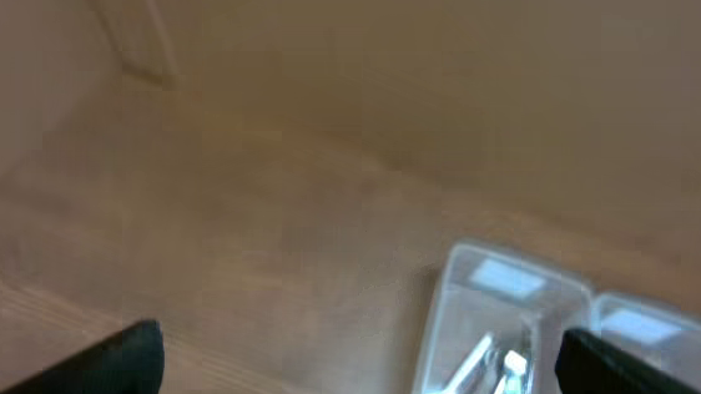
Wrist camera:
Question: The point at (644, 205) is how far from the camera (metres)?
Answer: Somewhere near 0.588 metres.

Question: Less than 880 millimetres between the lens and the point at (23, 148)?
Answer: yes

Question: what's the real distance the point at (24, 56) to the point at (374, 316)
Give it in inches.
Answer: I get 23.3 inches.

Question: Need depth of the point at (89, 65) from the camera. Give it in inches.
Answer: Somewhere near 26.4 inches.

